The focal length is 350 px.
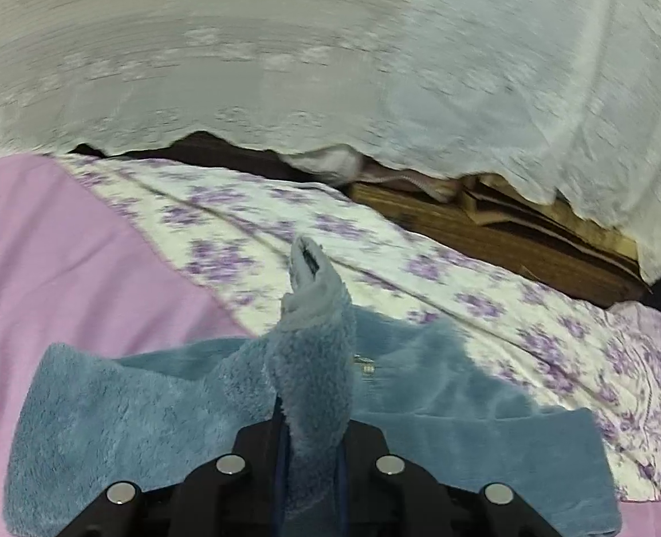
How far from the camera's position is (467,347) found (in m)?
0.322

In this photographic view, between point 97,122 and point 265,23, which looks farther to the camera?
point 97,122

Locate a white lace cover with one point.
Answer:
(314, 49)

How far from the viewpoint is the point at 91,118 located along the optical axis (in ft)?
1.506

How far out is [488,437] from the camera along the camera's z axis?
0.242 metres

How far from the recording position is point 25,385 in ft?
0.593

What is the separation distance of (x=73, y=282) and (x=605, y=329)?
665 millimetres

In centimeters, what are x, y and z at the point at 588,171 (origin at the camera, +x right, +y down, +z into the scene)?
(41.8, -17.1, 44.5)

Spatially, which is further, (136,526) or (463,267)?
(463,267)

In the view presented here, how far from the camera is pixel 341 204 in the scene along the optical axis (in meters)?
0.475

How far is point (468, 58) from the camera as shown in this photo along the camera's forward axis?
39.4cm

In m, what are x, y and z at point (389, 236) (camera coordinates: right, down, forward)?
(0.070, -0.039, 0.418)

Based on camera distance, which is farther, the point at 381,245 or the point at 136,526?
the point at 381,245

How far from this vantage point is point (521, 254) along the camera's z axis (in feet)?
1.795

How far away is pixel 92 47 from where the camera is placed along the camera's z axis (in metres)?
0.384

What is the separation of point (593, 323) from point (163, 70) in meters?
0.730

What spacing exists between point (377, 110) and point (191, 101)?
10.89 inches

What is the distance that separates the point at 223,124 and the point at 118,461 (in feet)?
1.602
